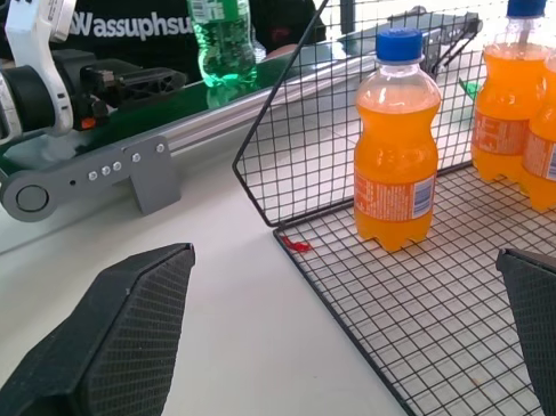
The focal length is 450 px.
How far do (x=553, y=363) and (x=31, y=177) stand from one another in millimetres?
377

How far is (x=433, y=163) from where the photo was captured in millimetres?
317

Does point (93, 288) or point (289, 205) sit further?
point (289, 205)

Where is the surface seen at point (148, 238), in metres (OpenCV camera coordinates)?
(-0.114, 0.028, 0.410)

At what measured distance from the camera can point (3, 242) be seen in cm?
43.4

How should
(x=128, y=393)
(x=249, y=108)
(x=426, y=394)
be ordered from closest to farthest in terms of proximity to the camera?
(x=128, y=393) < (x=426, y=394) < (x=249, y=108)

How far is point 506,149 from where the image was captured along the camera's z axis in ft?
1.284

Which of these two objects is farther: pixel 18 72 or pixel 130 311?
pixel 18 72

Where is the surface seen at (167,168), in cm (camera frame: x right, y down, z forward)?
(-10.5, -3.8, 44.1)

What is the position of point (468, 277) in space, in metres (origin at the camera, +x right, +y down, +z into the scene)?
(0.139, 0.051, 0.317)

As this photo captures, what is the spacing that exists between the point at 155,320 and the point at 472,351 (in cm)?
24.3

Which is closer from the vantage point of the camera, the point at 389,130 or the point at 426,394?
the point at 426,394

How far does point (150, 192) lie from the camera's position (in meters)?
0.437

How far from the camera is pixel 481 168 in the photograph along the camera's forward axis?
0.419m

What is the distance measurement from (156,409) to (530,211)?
378 millimetres

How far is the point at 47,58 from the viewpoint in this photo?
354 millimetres

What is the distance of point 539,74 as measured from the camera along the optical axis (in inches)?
13.96

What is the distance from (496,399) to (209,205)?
300mm

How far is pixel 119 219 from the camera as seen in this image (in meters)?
0.444

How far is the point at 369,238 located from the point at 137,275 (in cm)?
30.6

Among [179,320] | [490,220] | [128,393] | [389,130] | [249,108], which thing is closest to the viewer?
[128,393]

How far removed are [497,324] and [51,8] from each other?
1.270 feet

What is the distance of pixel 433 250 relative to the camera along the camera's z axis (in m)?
0.348
